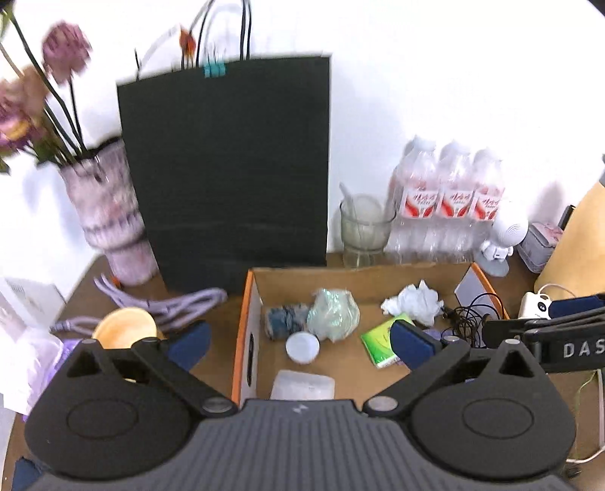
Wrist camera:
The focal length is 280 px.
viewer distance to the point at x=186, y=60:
24.6 centimetres
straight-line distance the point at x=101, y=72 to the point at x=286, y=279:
44.6 centimetres
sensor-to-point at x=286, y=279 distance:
37.4 centimetres
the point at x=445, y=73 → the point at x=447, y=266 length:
28.2 centimetres
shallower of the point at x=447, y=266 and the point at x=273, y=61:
the point at x=273, y=61
